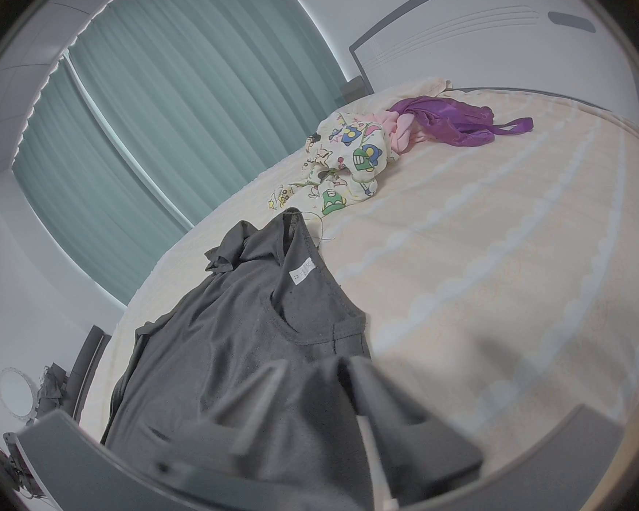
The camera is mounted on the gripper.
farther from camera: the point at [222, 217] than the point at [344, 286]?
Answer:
Yep
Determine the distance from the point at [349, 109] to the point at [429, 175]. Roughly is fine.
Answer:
76 centimetres
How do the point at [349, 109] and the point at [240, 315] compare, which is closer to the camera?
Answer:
The point at [240, 315]
